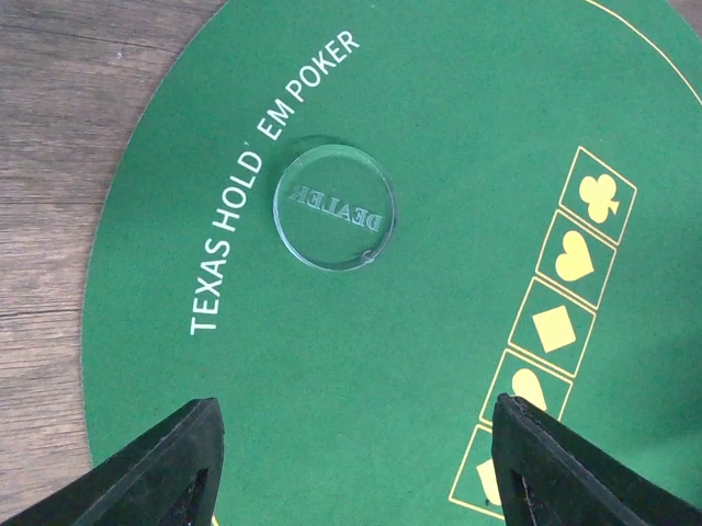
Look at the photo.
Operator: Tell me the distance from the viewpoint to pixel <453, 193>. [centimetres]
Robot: 23.5cm
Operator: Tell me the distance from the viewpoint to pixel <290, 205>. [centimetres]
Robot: 20.2cm
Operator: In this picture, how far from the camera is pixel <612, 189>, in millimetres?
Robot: 276mm
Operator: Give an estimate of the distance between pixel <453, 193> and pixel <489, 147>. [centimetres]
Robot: 3.7cm
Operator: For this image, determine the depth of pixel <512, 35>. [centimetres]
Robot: 25.2cm
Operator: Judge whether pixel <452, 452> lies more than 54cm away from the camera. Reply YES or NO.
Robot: NO
